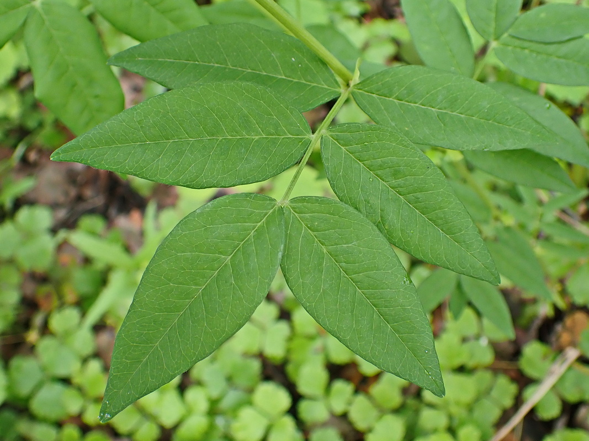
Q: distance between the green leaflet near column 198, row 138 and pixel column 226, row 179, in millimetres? They're about 10 mm apart.
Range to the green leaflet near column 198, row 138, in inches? The green leaflet near column 198, row 138 sits about 4.8 in away.
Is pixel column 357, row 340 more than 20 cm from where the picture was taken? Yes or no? no
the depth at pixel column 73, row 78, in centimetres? 15.4 cm.
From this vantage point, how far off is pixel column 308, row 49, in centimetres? It's 14.8 cm away.
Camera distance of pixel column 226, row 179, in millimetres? Roughly 124 mm from the viewpoint.
